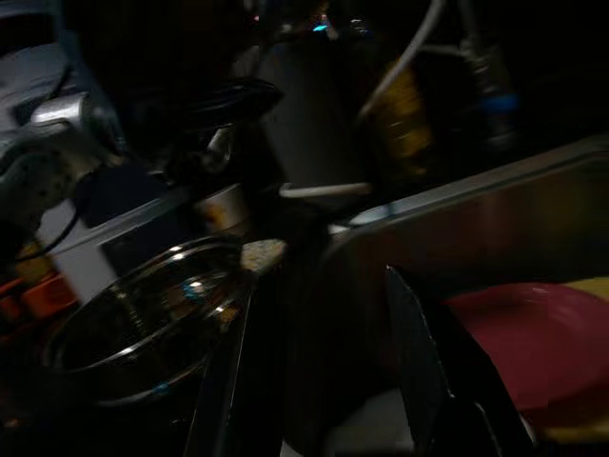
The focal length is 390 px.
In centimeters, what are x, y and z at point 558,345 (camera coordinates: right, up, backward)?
(22.1, -10.7, -33.3)

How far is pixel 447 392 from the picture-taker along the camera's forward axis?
6.5 cm

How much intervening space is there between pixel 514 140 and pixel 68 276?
61.4 cm

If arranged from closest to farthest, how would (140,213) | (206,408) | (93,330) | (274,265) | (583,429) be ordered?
(206,408), (583,429), (93,330), (274,265), (140,213)

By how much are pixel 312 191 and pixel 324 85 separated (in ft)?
0.449

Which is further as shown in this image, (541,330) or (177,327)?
(541,330)

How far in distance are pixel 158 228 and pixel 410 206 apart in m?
0.362

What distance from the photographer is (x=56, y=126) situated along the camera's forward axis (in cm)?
27.2

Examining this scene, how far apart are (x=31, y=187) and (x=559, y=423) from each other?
40.4cm

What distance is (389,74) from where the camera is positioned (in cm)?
46.2

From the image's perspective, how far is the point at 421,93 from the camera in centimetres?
53.1

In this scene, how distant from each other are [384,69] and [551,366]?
14.91 inches

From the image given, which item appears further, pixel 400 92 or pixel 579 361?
pixel 400 92

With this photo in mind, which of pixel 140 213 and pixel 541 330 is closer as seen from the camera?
pixel 541 330

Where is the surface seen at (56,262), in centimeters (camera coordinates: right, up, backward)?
(-34.9, -5.7, -53.9)

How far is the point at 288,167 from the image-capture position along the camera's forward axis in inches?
21.20

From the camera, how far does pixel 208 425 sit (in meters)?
0.062

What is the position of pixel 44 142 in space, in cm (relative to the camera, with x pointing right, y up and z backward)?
(-18.3, 5.6, -27.0)

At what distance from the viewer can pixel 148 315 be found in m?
0.356

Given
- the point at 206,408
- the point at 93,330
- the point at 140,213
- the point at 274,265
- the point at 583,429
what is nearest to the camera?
the point at 206,408

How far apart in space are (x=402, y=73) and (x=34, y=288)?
69.0cm

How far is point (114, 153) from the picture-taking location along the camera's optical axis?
272 mm

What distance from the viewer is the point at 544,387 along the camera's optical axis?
0.299 m
